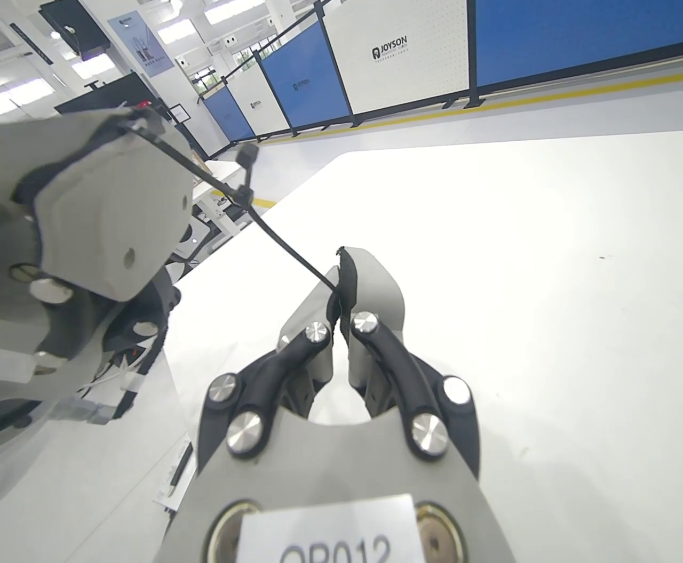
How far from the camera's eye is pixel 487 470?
14.9cm

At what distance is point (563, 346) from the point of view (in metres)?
0.180

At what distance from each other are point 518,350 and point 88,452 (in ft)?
5.842

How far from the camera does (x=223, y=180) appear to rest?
4.055ft

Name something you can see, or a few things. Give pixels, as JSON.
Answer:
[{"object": "small dark knot", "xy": [244, 192]}, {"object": "tie", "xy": [296, 256]}]

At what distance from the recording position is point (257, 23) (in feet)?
13.015

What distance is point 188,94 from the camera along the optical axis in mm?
4023

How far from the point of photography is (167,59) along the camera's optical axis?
3745mm

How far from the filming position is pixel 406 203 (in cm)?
37.4

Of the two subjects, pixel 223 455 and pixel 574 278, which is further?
pixel 574 278

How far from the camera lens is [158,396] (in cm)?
111.6

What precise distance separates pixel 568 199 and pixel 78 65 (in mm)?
6136

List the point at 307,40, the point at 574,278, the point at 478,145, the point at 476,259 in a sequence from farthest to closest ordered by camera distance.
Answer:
the point at 307,40
the point at 478,145
the point at 476,259
the point at 574,278

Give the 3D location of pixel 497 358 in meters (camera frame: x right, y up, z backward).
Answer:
(0.120, -0.072, -0.190)

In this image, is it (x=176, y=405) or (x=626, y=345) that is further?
(x=176, y=405)

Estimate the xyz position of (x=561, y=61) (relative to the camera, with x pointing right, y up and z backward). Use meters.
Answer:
(1.344, 1.294, -1.507)

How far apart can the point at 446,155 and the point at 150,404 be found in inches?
60.56

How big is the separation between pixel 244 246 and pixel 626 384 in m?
0.510
